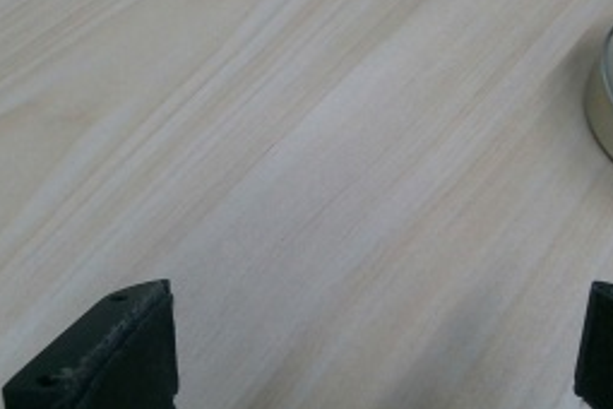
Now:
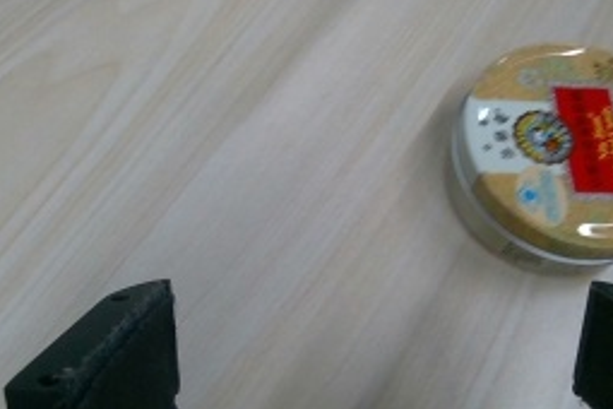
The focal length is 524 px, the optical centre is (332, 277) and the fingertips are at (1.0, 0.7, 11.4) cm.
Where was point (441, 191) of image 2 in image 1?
[580, 117]
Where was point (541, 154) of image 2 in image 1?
out of view
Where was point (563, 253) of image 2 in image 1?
out of view
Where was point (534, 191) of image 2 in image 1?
out of view
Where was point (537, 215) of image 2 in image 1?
out of view
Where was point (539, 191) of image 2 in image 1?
out of view
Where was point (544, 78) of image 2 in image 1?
out of view
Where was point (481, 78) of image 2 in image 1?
out of view
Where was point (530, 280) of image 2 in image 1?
out of view
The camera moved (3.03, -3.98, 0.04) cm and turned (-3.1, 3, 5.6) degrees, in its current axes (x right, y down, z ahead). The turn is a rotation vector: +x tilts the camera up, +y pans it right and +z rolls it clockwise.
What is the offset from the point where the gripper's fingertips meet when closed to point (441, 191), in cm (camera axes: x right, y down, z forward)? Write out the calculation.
In image 1: (580, 117)
Lens distortion: small
Without the rotation = (580, 117) rotated by (3.1, -3, -5.6) degrees = (534, 67)
Shift in y = 67 − 191 = -124 px
Pixels from centre = 67 − 277 = -210 px
Depth = (focal length × move down − pixels from centre × move ahead) ÷ shift = (524 × (-3.98) − (-210) × 0.04) ÷ (-124) = (-2085.52 − (-8.4)) ÷ (-124) = -2077.12 ÷ (-124) = 16.8 cm
Right of the camera = (x − centre x) × depth ÷ focal length = (441 − 332) × 16.8 ÷ 524 = 3.5 cm
Down from the camera = (y − centre y) × depth ÷ focal length = (191 − 277) × 16.8 ÷ 524 = -2.8 cm
Offset = (right, down, depth) − fingertips = (3.5, -2.8, 16.8) − (1.0, 0.7, 11.4) = (2.5, -3.5, 5.4) cm
Would closing now pinch that exact spot? no
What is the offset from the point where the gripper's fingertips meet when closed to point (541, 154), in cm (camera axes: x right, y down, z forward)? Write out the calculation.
In image 1: out of view, so can't triangulate
Depth by eye ≈ 14.7 cm
Right of the camera = (x − centre x) × depth ÷ focal length = (541 − 332) × 14.7 ÷ 524 = 5.9 cm
Down from the camera = (y − centre y) × depth ÷ focal length = (154 − 277) × 14.7 ÷ 524 = -3.5 cm
Offset = (right, down, depth) − fingertips = (5.9, -3.5, 14.7) − (1.0, 0.7, 11.4) = (4.9, -4.2, 3.3) cm
Would closing now pinch that exact spot? no
